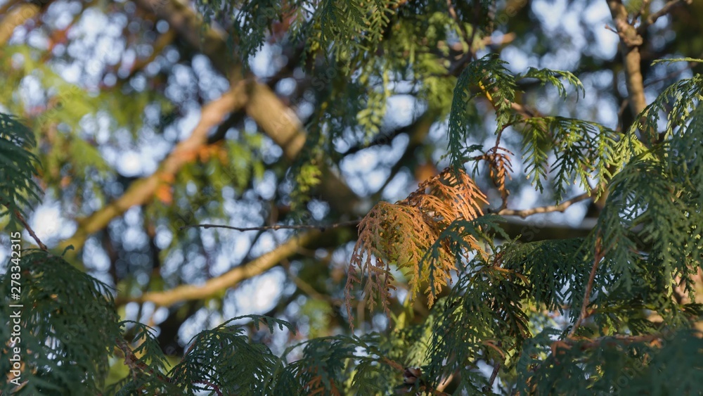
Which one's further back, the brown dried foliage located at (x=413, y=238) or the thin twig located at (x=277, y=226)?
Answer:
thin twig
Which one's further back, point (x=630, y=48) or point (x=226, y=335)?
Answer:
point (x=630, y=48)
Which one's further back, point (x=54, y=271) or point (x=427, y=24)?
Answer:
point (x=427, y=24)
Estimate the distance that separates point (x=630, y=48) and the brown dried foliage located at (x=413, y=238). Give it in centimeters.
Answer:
31.0
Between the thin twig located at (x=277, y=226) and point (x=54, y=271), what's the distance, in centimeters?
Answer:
20.9
